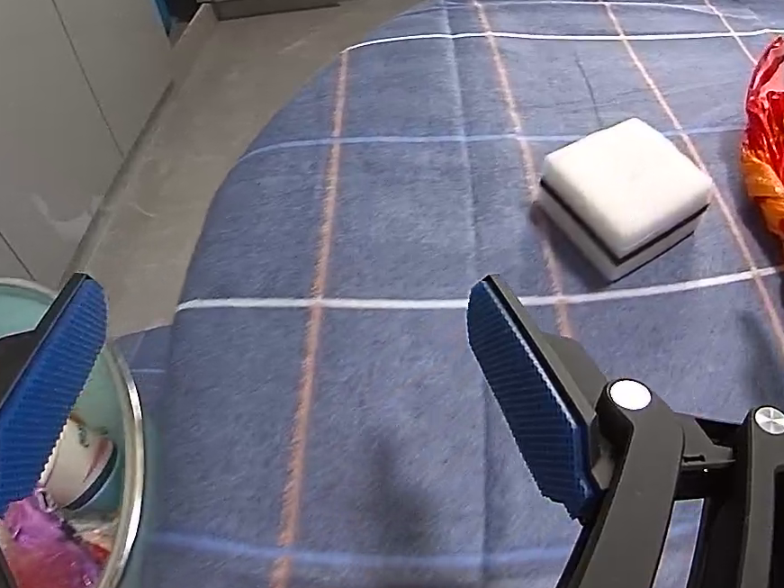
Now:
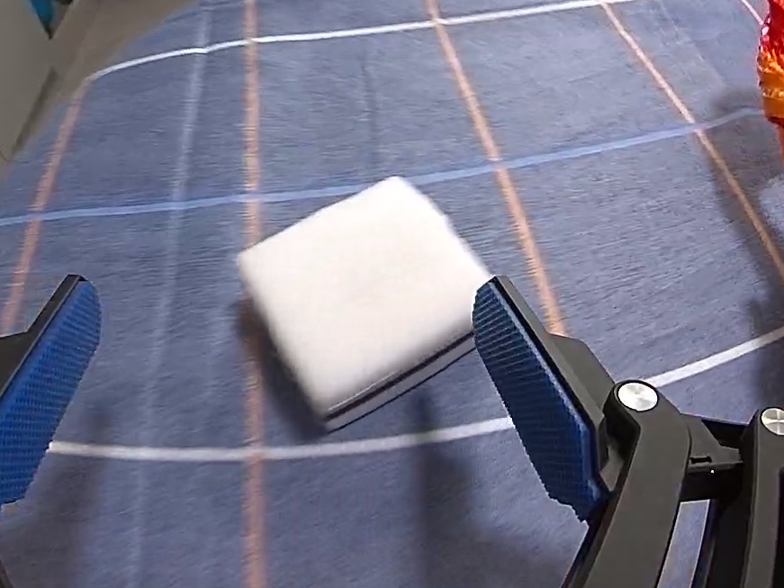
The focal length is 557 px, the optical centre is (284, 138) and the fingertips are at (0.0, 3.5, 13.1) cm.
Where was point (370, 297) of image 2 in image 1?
[642, 178]
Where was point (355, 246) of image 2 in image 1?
[623, 152]
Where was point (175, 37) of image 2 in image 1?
[421, 25]
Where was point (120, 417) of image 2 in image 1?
[452, 278]
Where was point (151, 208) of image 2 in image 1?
[443, 138]
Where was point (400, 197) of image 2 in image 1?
[641, 129]
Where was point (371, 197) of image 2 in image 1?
[623, 127]
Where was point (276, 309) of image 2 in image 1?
[582, 185]
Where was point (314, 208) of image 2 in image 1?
[578, 138]
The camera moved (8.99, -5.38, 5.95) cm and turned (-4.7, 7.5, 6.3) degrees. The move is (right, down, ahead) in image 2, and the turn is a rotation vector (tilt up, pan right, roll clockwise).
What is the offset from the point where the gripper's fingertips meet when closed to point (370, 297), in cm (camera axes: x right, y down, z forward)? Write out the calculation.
In image 1: (642, 178)
Lens distortion: large, but it has little effect on this depth
Corrected for the turn = (642, 178) rotated by (4.7, -7.5, -6.3) degrees = (546, 98)
Disparity in y = 98 - 297 = -199 px
Pixels from centre = 98 - 138 = -40 px
Depth = (focal length * move down - pixels from centre * move ahead) / disparity = (557 * (-5.38) - (-40) * 5.95) / (-199) = (-2996.66 - (-238)) / (-199) = -2758.66 / (-199) = 13.9 cm
Right of the camera = (x - centre x) * depth / focal length = (370 - 284) * 13.9 / 557 = 2.1 cm
Down from the camera = (y - centre y) * depth / focal length = (297 - 138) * 13.9 / 557 = 4.0 cm
From the fingertips = (right, down, depth) - fingertips = (2.1, 4.0, 13.9) - (0.0, 3.5, 13.1) = (2.1, 0.5, 0.8) cm
Between the fingers? maybe
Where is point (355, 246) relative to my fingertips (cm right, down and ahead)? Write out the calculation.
In image 1: (623, 152)
Lens distortion: too large to triangulate
Depth ≈ 15.1 cm
Right of the camera = (x - centre x) * depth / focal length = (355 - 284) * 15.1 / 557 = 1.9 cm
Down from the camera = (y - centre y) * depth / focal length = (246 - 138) * 15.1 / 557 = 2.9 cm
From the fingertips = (right, down, depth) - fingertips = (1.9, 2.9, 15.1) - (0.0, 3.5, 13.1) = (1.9, -0.6, 2.0) cm
Between the fingers? no
